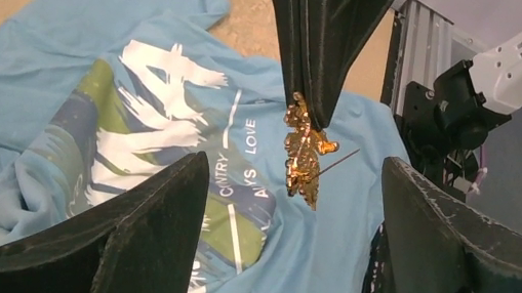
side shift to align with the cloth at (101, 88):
left 20.0 centimeters
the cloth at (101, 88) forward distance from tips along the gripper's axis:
20.2 centimeters
